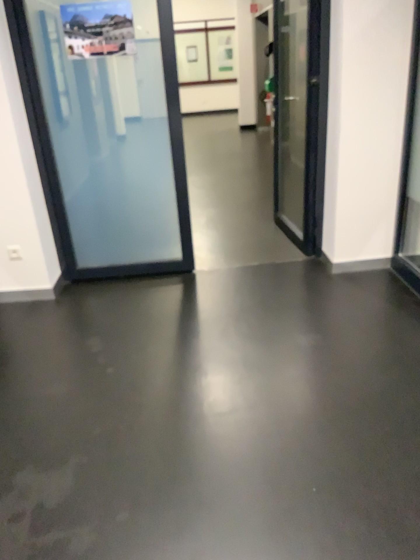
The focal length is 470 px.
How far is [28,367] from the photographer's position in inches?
96.2

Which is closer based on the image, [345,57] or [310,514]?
[310,514]

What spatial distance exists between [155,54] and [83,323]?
169cm

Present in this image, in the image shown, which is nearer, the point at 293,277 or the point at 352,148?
the point at 352,148

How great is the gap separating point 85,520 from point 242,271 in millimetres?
2076

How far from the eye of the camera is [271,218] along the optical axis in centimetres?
440

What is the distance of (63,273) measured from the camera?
3.30 m

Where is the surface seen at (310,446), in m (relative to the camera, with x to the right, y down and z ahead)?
(0.39, 0.66, 1.82)

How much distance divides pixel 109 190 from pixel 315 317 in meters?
1.61

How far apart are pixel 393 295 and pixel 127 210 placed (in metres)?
1.84

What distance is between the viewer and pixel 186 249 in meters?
3.35

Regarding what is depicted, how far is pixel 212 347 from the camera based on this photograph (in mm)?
2486

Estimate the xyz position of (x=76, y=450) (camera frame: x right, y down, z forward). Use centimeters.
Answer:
(-53, 70, 188)

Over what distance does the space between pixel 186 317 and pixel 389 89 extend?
70.6 inches

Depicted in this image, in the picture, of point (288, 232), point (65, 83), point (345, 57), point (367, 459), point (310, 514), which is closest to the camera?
point (310, 514)

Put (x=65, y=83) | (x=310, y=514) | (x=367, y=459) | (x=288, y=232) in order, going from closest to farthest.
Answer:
(x=310, y=514) < (x=367, y=459) < (x=65, y=83) < (x=288, y=232)

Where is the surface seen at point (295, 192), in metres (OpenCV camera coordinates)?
(0.73, -0.69, 4.01)

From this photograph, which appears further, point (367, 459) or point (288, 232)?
point (288, 232)

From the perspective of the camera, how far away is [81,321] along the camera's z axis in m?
2.85

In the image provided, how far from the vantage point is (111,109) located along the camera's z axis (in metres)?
2.99

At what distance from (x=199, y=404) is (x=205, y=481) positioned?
16.6 inches

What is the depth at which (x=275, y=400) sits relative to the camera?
2.07 m

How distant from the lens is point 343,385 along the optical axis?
2135 mm
